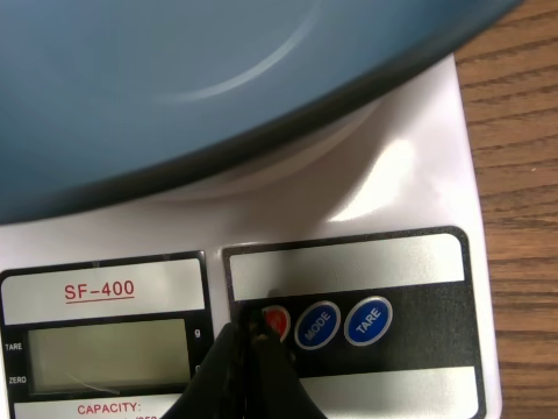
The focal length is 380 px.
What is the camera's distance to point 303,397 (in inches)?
2.40

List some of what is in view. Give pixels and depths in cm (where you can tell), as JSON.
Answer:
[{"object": "scale", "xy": [402, 210], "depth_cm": 10.9}, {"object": "display", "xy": [105, 356], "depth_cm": 11.1}, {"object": "red button", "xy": [277, 320]}, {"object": "bowl", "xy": [111, 105]}]

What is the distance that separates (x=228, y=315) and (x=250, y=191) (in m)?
0.04

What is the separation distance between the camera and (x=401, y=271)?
108 millimetres

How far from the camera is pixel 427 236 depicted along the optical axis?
10.8cm

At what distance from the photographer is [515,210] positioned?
5.08 inches

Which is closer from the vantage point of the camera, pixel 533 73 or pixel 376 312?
pixel 376 312

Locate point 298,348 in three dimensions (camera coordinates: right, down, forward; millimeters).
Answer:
(5, 40, 109)

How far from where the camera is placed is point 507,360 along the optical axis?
12.3 centimetres

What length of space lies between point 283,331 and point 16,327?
83 millimetres

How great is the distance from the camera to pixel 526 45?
0.14 m

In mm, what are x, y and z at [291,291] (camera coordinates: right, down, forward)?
(3, 23, 109)

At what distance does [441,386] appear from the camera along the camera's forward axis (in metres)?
0.11

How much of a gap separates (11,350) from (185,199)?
0.07 meters

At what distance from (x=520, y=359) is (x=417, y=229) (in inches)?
2.24

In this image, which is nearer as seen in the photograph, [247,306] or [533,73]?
[247,306]

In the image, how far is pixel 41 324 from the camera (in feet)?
0.36
